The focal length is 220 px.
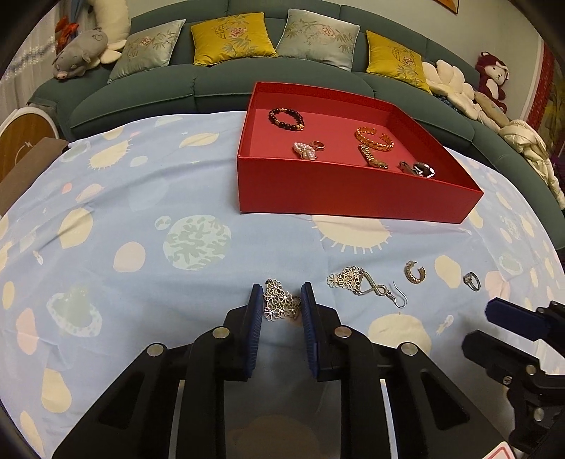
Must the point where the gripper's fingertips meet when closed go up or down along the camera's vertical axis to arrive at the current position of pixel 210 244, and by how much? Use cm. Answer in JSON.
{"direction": "up", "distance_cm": 3.0}

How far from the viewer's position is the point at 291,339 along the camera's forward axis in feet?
0.36

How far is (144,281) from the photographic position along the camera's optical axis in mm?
122

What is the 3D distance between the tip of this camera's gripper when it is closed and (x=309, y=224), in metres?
0.06

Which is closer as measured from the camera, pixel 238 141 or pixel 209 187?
pixel 209 187

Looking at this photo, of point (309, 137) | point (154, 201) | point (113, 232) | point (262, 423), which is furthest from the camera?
point (309, 137)

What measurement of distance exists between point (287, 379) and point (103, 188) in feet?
0.80

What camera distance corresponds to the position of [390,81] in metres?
0.78

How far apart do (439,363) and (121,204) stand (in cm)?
28.6

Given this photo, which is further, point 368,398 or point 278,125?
point 278,125

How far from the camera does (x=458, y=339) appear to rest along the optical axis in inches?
4.35

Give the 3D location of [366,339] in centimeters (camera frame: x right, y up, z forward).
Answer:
(3.1, -3.8, 7.1)

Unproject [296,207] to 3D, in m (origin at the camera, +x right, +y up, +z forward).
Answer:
(0.010, 0.022, 0.163)

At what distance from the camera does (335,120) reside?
0.31 meters

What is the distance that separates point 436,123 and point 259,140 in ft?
3.21

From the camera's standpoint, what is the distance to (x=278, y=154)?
222mm

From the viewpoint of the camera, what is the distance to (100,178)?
0.18 metres

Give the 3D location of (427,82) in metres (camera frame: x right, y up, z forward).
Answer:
(0.877, 0.941, 0.860)

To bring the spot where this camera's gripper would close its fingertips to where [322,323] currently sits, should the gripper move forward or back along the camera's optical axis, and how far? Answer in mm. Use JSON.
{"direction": "back", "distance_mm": 45}

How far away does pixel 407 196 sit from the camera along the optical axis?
0.15 metres

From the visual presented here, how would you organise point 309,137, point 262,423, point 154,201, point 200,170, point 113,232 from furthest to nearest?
point 309,137 → point 200,170 → point 154,201 → point 113,232 → point 262,423

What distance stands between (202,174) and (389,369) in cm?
20.4

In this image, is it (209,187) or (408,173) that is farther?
(408,173)

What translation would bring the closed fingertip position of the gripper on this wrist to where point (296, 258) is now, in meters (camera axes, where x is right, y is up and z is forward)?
(0.008, 0.020, 0.014)

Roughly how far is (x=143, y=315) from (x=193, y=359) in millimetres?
72

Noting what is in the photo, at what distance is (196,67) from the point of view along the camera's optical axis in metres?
0.69

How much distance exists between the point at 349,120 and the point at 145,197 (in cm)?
32.1
